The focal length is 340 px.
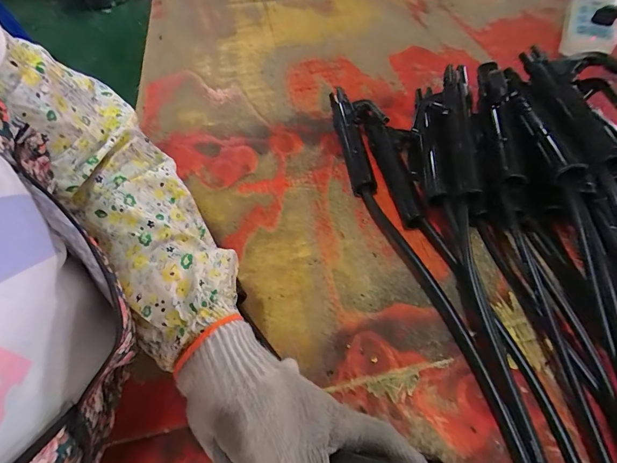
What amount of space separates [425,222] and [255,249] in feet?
0.641

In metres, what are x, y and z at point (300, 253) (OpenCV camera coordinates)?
(-0.009, 0.024, 0.378)

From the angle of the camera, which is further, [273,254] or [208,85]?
[208,85]

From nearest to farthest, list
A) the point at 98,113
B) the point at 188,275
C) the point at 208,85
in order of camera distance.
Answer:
the point at 188,275, the point at 98,113, the point at 208,85

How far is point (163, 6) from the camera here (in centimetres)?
74.0

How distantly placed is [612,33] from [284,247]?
716 mm

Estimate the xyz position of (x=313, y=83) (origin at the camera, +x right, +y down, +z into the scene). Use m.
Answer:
(0.007, -0.241, 0.552)

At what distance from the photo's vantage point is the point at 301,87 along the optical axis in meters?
0.554

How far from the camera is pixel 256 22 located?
2.252 feet

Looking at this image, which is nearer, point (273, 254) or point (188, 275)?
point (188, 275)

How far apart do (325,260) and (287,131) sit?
218 mm

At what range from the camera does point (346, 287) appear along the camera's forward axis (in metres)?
0.355

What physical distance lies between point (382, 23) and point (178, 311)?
2.430ft

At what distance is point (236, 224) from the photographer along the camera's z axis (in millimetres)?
402

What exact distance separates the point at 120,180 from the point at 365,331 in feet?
0.819

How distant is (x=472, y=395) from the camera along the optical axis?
0.294m

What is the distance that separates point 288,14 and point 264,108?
0.291 meters

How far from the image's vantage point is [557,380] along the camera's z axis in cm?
30.2

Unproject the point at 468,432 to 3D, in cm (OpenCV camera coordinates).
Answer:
(13.4, 16.7, 28.1)

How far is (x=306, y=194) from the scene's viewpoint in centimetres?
42.6

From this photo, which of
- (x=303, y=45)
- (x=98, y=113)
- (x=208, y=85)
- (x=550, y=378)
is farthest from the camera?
(x=303, y=45)

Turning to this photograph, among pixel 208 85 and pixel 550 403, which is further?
pixel 208 85

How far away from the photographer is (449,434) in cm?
28.1
